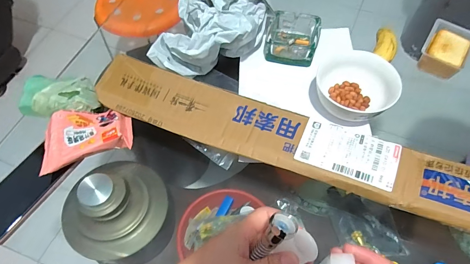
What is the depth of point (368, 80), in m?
0.449
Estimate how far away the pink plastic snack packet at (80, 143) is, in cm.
44.1
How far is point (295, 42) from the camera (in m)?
0.528
